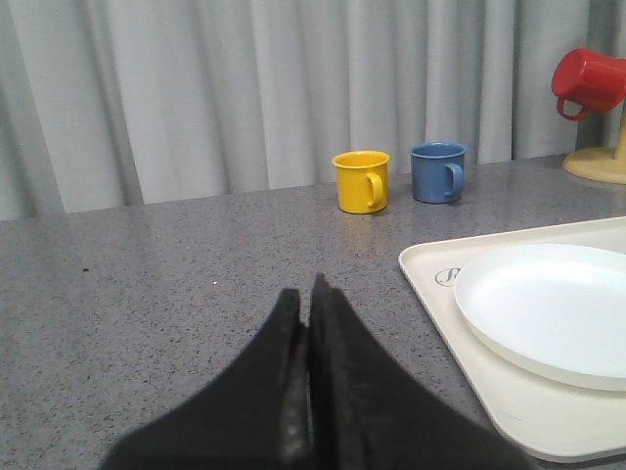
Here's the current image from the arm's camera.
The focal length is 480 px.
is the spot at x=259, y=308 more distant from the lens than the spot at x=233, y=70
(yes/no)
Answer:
no
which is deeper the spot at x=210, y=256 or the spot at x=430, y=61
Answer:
the spot at x=430, y=61
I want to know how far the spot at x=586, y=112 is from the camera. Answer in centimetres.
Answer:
66.7 cm
